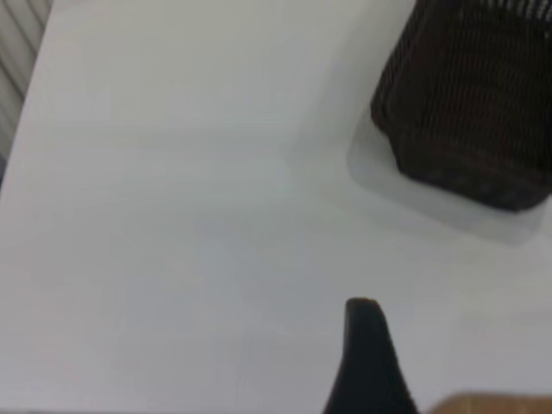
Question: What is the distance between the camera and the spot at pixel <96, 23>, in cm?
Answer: Close to 65.4 centimetres.

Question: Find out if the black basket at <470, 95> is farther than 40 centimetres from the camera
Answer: yep

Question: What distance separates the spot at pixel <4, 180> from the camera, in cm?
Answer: The camera is 56.3 centimetres from the spot at pixel <4, 180>.

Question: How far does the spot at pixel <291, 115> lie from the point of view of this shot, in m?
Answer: The depth is 0.600 metres.

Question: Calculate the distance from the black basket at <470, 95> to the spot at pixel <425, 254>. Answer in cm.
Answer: That's roughly 20.1 centimetres.

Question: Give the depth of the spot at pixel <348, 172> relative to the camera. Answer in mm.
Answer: It's 568 millimetres away.

